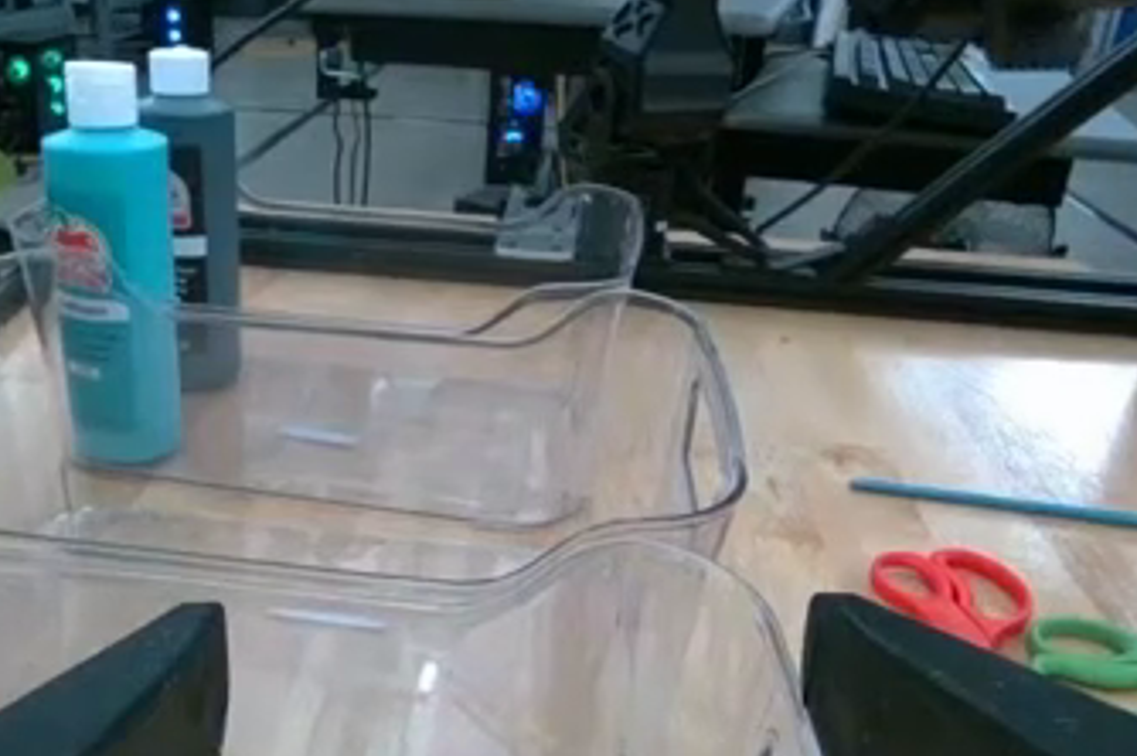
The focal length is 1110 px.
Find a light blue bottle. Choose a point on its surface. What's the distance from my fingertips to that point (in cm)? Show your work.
Where the fingertips would meet: at (509, 633), depth: about 11.0 cm
Light blue bottle: at (107, 158), depth: about 42.2 cm
Forward = object depth - fingertip depth = 42.2 - 11.0 = 31.2 cm
Right of the fingertips: about -12.5 cm
Down from the fingertips: about -12.7 cm
Total distance = sqrt(forward^2 + right^2 + down^2) = sqrt(31.2^2 + (-12.5)^2 + (-12.7)^2) = 35.9 cm
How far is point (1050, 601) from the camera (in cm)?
41.4
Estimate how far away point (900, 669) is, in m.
0.089
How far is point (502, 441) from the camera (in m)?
0.481
